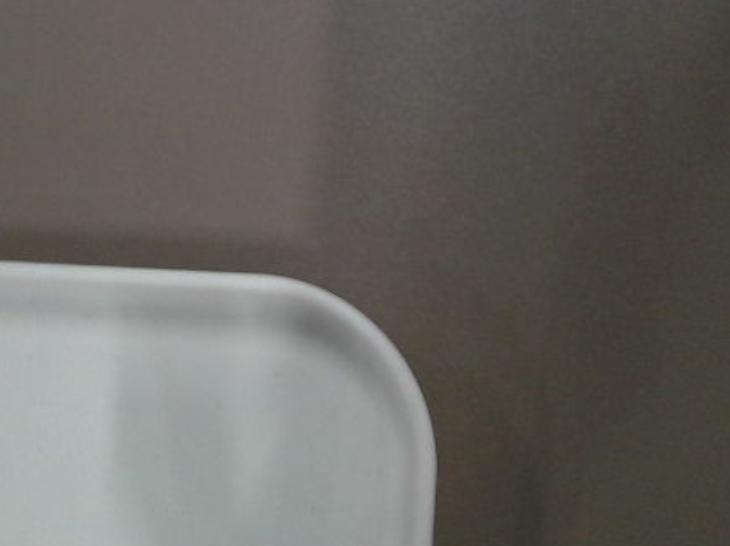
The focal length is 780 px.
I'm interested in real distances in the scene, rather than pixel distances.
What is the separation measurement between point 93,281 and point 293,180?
0.046 meters

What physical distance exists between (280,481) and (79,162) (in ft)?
0.263

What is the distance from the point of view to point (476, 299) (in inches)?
6.05

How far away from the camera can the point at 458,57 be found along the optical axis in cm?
15.6

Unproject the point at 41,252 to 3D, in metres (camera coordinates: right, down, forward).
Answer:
(-0.070, -0.004, 0.166)

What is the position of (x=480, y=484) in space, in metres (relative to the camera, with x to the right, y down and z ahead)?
(0.022, 0.041, 0.153)

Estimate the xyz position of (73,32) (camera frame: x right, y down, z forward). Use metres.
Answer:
(-0.063, -0.052, 0.167)

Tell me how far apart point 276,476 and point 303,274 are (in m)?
0.041

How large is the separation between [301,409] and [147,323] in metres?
0.037

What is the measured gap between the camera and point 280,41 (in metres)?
0.161

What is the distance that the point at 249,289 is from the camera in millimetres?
153

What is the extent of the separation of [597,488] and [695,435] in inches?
0.80

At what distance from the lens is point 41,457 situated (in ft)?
0.528

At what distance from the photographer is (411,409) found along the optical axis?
0.152 m

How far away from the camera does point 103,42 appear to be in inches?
6.52

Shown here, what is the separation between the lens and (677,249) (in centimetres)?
14.9

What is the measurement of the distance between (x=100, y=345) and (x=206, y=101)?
0.183 ft

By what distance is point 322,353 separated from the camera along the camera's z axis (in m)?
0.155
